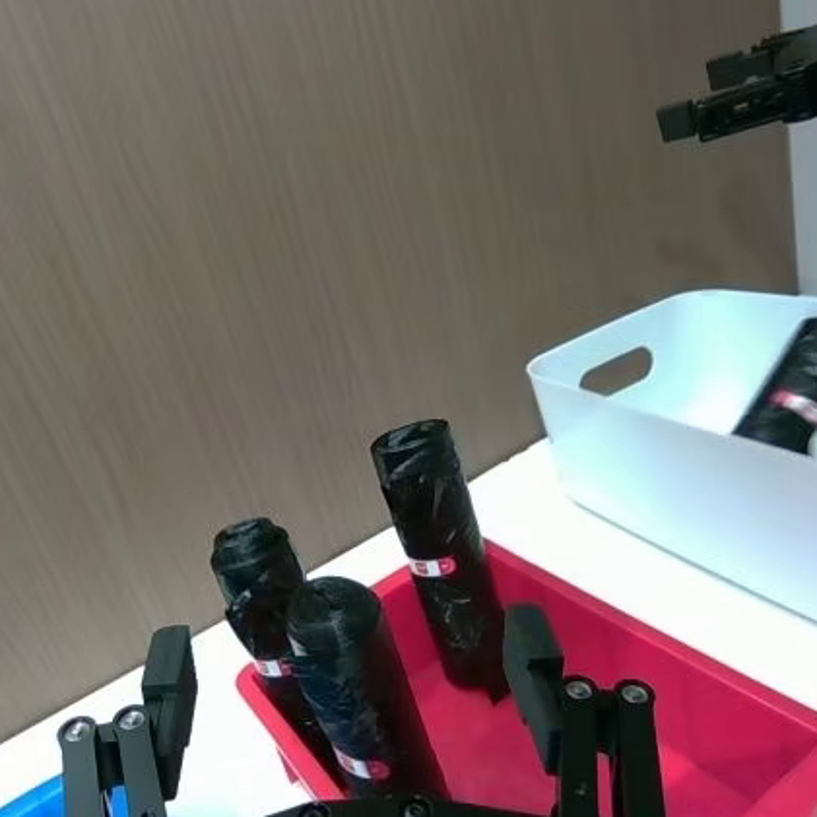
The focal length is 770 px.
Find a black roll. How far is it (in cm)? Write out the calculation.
Pixel: (350, 672)
Endpoints: (315, 711), (407, 678)
Size in pixels = sqrt((407 - 315)^2 + (711 - 678)^2) = 98 px
Physical size: about 3.9 cm
Depth = focal length * physical size / size in pixels = 770 * 3.9 / 98 = 30.6 cm
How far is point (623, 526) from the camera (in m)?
0.55
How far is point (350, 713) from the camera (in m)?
0.30
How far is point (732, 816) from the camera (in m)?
0.34
